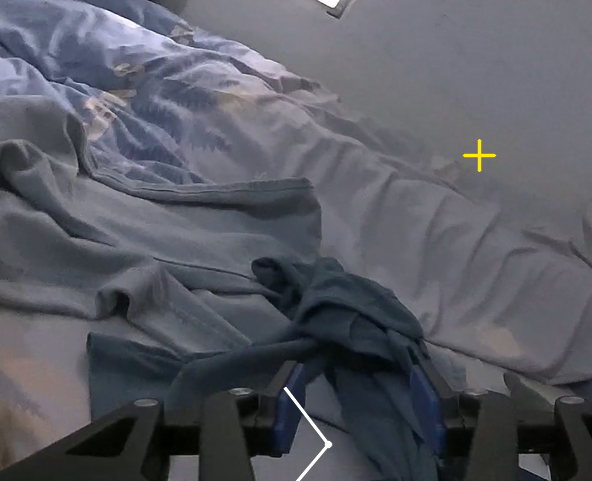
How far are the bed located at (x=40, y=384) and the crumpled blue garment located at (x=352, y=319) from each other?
24.9 cm.
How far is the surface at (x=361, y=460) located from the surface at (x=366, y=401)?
5.2 cm.
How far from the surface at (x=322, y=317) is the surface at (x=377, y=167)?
58.6 cm.
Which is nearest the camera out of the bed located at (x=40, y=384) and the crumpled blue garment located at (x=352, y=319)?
The bed.
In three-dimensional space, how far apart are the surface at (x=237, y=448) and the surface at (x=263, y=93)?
85.2 cm.
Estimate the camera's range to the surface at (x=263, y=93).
85.7 cm.
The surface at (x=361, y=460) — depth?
29.5 cm.
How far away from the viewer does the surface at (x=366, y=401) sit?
33.4 cm.
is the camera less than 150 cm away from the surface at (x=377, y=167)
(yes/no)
Yes.
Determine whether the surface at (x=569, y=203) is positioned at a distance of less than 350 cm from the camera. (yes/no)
Yes.
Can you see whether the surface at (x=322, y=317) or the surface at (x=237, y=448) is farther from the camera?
The surface at (x=322, y=317).
